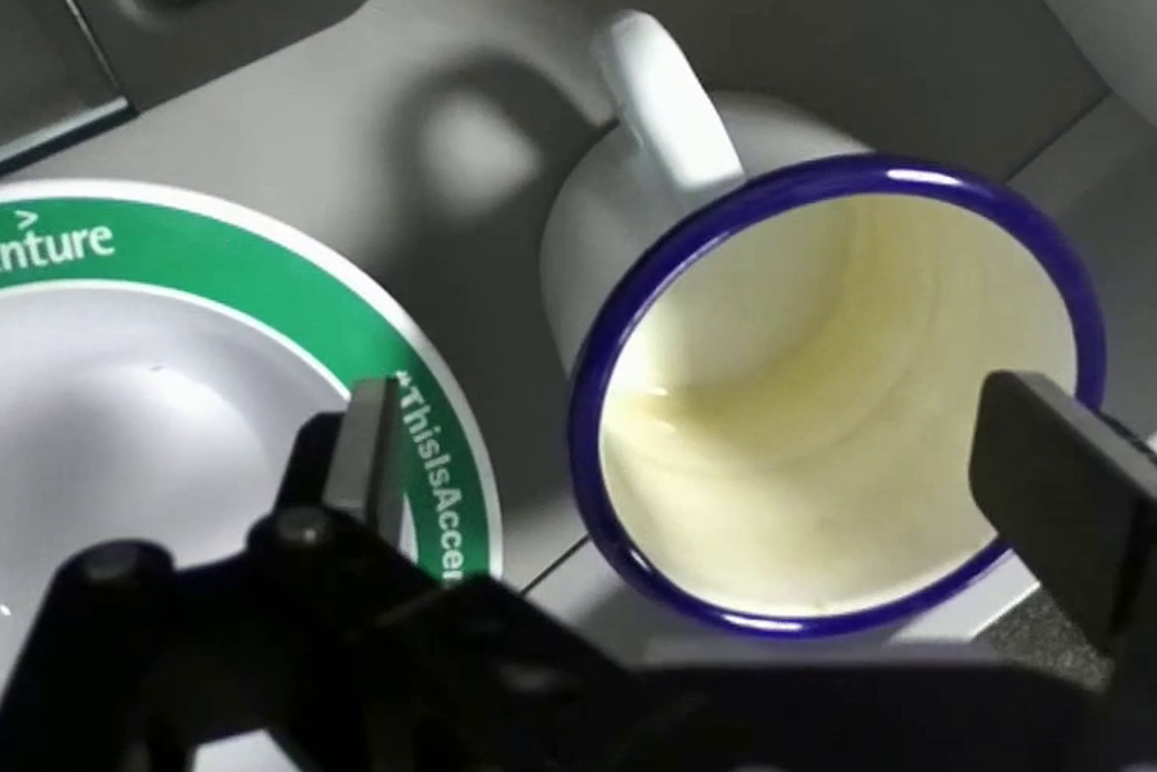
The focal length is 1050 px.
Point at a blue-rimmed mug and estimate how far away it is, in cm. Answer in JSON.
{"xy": [805, 395], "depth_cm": 24.6}
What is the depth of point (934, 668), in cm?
8.7
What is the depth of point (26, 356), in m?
0.20
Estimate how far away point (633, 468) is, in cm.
22.0
